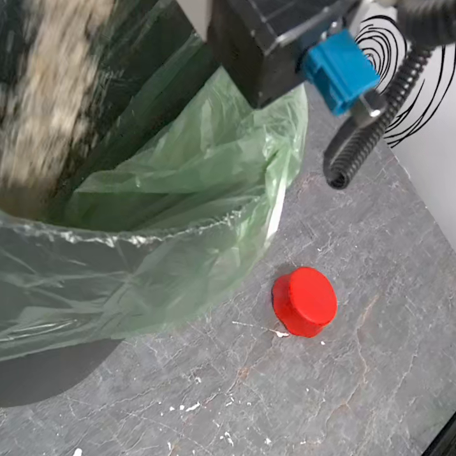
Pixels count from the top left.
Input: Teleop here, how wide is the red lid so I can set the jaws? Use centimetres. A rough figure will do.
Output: 7 centimetres
